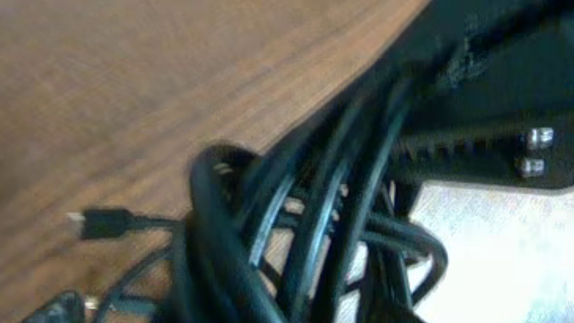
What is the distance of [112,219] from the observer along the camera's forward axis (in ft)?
0.833

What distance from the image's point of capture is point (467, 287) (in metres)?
0.337

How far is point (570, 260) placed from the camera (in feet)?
1.272

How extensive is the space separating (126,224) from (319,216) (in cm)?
17.8

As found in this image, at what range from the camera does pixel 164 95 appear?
0.297 metres

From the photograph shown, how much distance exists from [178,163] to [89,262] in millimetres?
73

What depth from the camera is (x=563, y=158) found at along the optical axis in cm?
13.5

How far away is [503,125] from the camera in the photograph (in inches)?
4.65

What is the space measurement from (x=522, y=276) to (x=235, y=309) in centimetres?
32.3

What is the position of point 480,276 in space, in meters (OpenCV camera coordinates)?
(0.123, 0.074, 0.345)

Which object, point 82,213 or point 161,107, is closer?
point 82,213

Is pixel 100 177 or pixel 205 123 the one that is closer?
pixel 100 177

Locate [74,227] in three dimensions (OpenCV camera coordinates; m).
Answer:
(-0.104, 0.032, 0.244)

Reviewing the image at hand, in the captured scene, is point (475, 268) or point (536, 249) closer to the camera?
point (475, 268)

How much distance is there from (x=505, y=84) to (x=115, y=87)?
0.734ft

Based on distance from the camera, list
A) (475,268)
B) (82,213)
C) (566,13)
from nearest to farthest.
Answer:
(566,13) < (82,213) < (475,268)

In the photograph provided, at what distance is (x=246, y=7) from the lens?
1.159 feet

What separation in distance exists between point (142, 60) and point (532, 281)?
0.295 meters

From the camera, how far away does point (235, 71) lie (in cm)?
32.6

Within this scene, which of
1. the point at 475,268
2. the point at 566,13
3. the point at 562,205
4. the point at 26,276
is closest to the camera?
the point at 566,13

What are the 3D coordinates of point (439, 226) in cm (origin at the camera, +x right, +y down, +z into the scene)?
(9.8, 4.2, 34.8)

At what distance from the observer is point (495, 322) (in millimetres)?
336

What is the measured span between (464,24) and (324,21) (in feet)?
0.877
